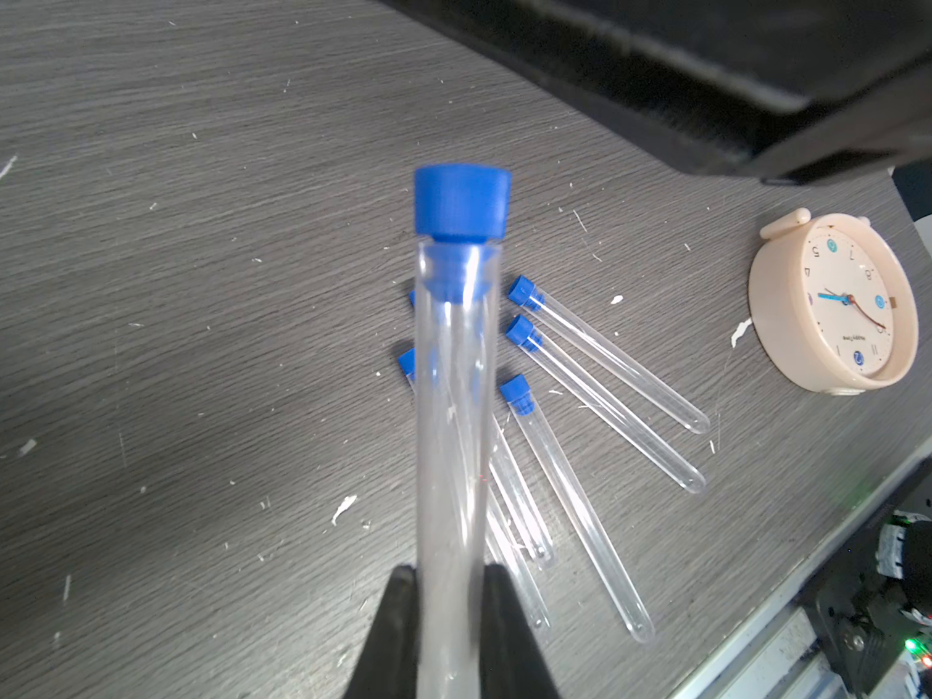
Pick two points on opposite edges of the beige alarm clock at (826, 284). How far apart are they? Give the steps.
Actual size: about 13.0 cm
Opposite edges: (808, 210), (854, 393)
Size in the image = sqrt((854 - 808)^2 + (393 - 210)^2) = 189 px
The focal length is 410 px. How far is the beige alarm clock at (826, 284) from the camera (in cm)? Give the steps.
Distance from the camera = focal length * actual size / size in the image = 410 * 13.0 / 189 = 28.2 cm
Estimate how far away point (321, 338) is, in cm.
21.6
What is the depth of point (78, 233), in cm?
19.2
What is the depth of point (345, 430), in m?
0.21
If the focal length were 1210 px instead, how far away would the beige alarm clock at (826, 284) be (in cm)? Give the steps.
Distance from the camera = focal length * actual size / size in the image = 1210 * 13.0 / 189 = 83.2 cm
